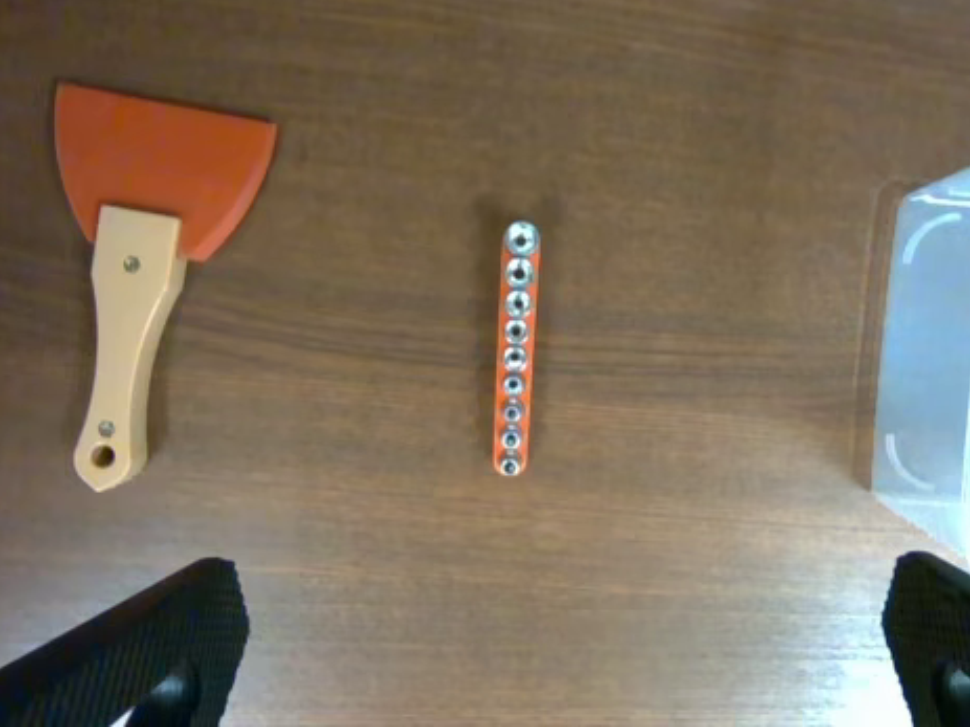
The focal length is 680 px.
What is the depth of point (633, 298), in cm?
34.3
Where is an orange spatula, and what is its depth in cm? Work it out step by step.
Position in the image: (164, 162)
Opposite edges: (95, 489), (167, 106)
Apparent span = sqrt((167 - 95)**2 + (489 - 106)**2) = 390 px
True span ~ 17.9 cm
Depth = focal length * true span / apparent span = 680 * 17.9 / 390 = 31.2 cm
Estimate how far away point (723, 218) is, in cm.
34.6
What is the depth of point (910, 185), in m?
0.354
